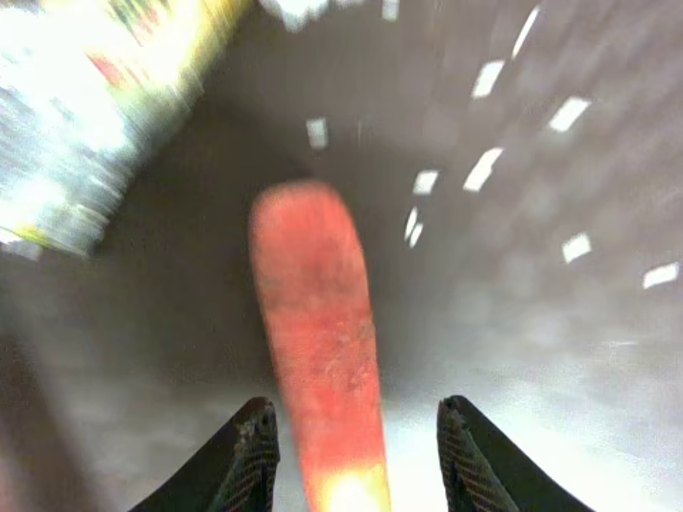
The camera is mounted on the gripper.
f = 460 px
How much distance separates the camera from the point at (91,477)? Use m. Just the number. 0.140
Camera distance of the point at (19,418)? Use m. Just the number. 0.140
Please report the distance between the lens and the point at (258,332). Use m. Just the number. 0.142
